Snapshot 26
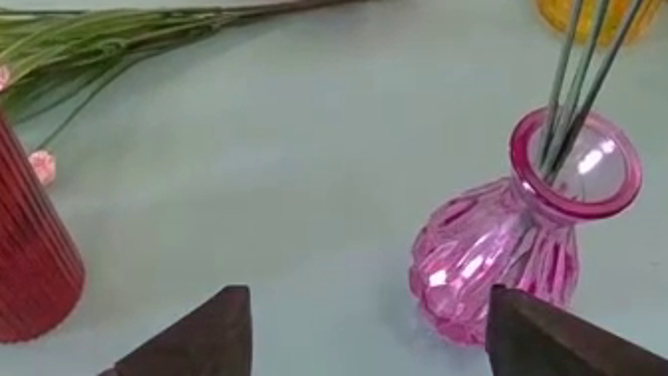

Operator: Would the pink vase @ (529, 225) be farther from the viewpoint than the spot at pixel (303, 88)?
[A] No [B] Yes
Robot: [A]
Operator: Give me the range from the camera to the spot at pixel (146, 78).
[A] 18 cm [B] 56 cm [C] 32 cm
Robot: [C]
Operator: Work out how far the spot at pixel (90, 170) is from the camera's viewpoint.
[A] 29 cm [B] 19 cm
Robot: [A]
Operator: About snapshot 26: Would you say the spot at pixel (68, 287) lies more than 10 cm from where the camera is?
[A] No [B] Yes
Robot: [B]
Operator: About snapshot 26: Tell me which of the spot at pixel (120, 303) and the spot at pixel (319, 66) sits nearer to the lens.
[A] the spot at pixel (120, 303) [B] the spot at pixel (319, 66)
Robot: [A]
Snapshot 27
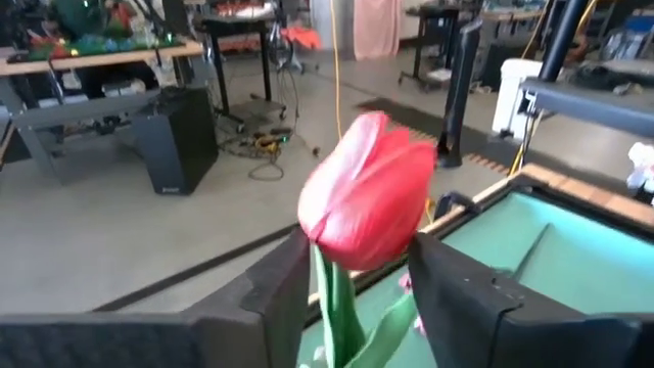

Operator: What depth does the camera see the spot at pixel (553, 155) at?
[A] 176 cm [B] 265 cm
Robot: [B]
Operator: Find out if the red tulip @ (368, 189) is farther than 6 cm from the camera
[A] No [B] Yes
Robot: [B]
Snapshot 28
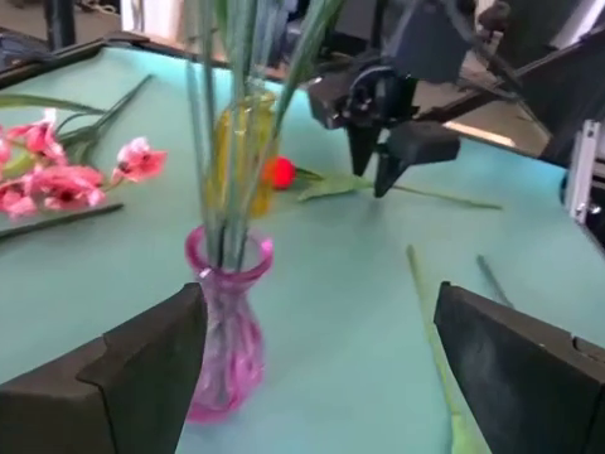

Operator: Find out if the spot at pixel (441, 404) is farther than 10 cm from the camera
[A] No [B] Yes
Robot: [B]
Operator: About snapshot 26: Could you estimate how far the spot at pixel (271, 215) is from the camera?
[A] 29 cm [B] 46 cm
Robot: [A]
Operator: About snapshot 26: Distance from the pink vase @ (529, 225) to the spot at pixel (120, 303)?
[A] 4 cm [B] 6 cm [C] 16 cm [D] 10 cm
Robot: [C]
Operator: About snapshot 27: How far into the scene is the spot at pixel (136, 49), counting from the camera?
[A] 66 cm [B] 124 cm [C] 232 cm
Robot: [C]
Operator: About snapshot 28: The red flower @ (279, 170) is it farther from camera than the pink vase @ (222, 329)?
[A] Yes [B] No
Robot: [A]
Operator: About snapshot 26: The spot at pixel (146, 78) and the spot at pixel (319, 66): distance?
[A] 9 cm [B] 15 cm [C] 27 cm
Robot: [A]
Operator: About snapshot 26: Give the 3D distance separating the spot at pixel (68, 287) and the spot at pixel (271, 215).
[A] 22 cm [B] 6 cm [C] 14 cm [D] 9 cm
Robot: [D]
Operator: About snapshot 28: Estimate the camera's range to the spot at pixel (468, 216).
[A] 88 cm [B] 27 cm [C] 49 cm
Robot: [C]
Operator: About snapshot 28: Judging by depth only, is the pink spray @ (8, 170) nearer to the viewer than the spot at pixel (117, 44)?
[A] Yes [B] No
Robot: [A]
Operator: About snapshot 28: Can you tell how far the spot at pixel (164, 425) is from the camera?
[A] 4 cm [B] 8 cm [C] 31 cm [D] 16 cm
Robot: [B]
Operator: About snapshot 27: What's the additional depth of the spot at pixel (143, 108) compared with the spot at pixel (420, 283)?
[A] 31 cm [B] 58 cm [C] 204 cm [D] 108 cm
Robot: [C]
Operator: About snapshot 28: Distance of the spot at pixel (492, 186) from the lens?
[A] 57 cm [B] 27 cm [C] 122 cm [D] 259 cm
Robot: [A]
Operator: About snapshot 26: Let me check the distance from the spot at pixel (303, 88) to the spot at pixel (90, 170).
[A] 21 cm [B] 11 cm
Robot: [B]
